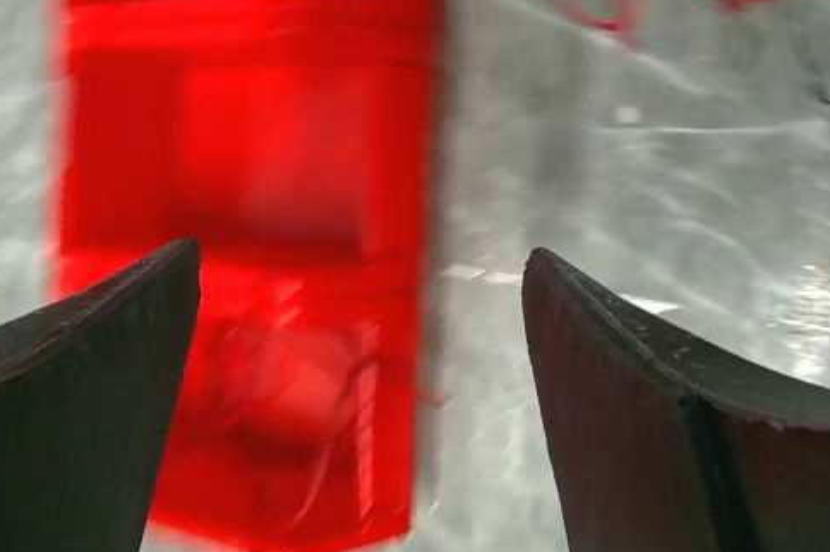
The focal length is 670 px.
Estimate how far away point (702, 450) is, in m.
0.065
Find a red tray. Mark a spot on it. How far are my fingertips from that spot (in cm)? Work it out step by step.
Where the fingertips would meet: at (360, 260), depth ≈ 14.9 cm
Red tray: at (249, 48), depth ≈ 31.9 cm
Forward = object depth - fingertip depth = 31.9 - 14.9 = 17.0 cm
Right of the fingertips ≈ -5.9 cm
Down from the fingertips ≈ -8.0 cm
Straight-line distance = sqrt(forward^2 + right^2 + down^2) = sqrt(17.0^2 + (-5.9)^2 + (-8.0)^2) = 19.7 cm
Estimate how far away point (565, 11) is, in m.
0.319
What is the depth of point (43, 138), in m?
0.442
